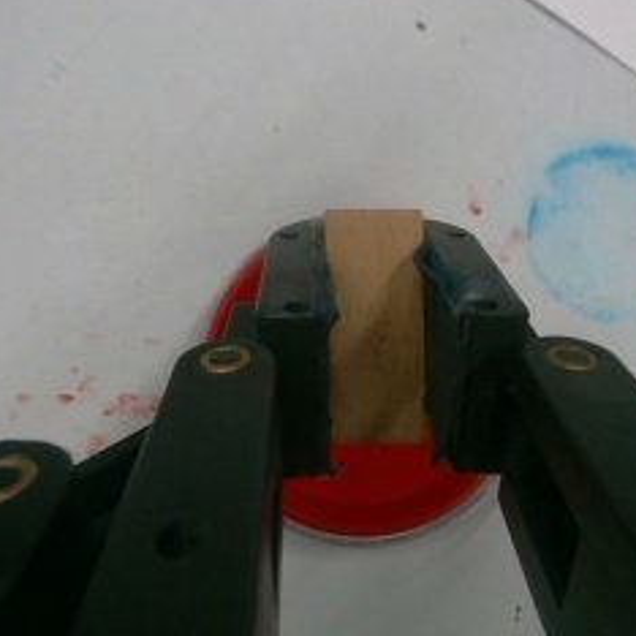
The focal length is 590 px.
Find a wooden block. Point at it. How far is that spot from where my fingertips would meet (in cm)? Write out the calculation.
Where the fingertips would meet: at (363, 284), depth ≈ 10.8 cm
Wooden block: at (371, 235), depth ≈ 9.9 cm
Ahead = object depth − fingertip depth = 9.9 − 10.8 = -0.9 cm
Right of the fingertips ≈ 0.1 cm
Down from the fingertips ≈ -0.8 cm
Straight-line distance = √(ahead² + right² + down²) = √((-0.9)² + 0.1² + (-0.8)²) = 1.2 cm
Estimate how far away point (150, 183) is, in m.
0.169
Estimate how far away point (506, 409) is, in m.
0.085
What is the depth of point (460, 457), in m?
0.087
